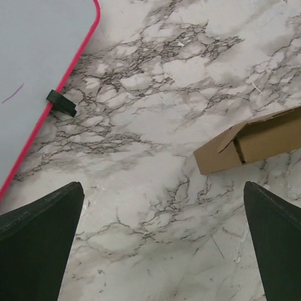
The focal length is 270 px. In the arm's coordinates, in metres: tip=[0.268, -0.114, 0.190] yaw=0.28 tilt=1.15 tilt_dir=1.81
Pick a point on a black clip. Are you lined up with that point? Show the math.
Black clip: at (61, 103)
Spot straight below the gripper: (152, 211)
Gap right in the picture ≈ -0.106 m
Gap up in the picture ≈ 0.114 m
Picture right, in the arm's axes = (cos(yaw), sin(yaw)) = (cos(0.28), sin(0.28)) = (0.961, 0.276)
Picture up, in the arm's axes = (-sin(yaw), cos(yaw)) = (-0.276, 0.961)
Move = gap right × picture right + gap up × picture up = -0.106 × (0.961, 0.276) + 0.114 × (-0.276, 0.961) = (-0.133, 0.080) m
Target = tip + move = (0.268, -0.114) + (-0.133, 0.080) = (0.135, -0.034) m
Distance to move = √((-0.133)² + 0.080²) = 0.155 m
Lined up (within 0.02 m)? 0.155 ≥ 0.02, so no
